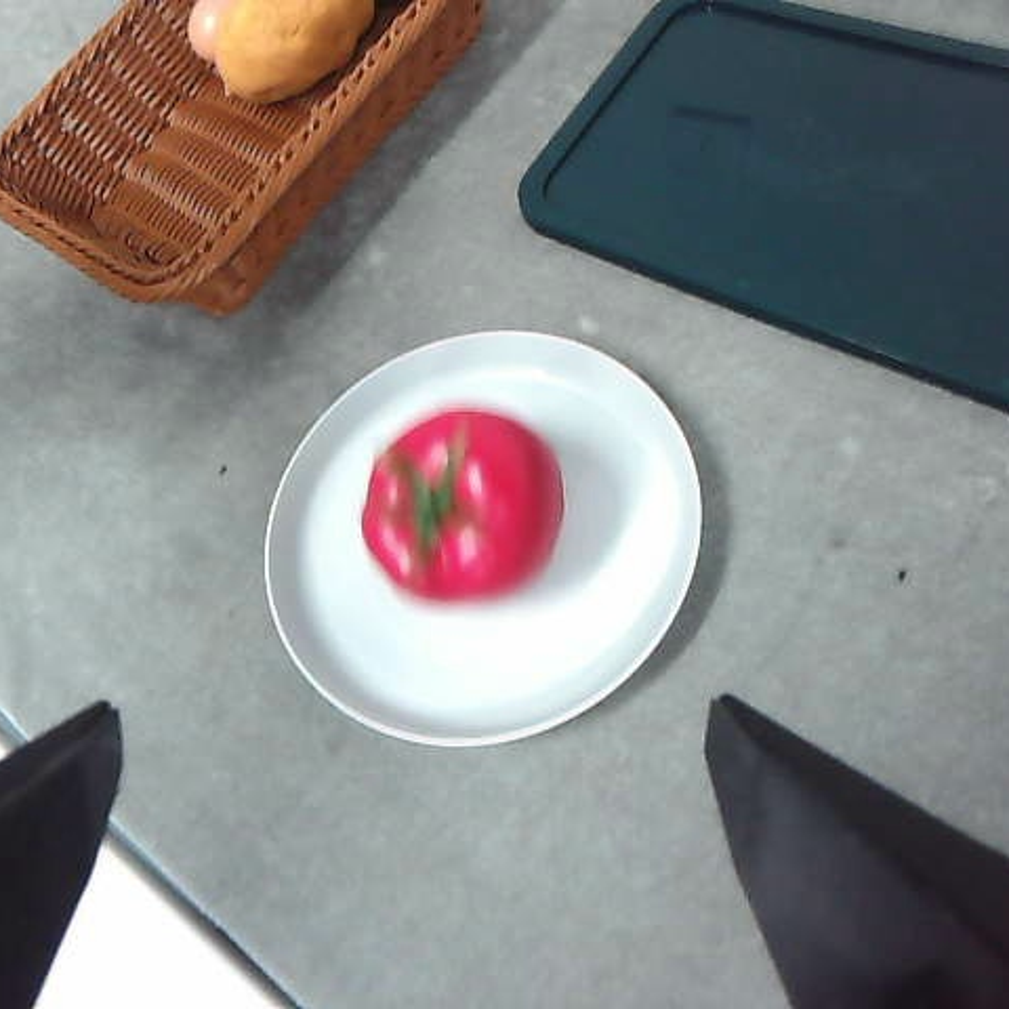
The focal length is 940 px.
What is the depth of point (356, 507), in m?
0.430
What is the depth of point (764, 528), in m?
0.370
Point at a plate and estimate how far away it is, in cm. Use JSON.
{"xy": [608, 612], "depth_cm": 37.2}
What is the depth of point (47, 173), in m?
0.550
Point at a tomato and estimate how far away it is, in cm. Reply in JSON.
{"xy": [461, 507], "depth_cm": 34.6}
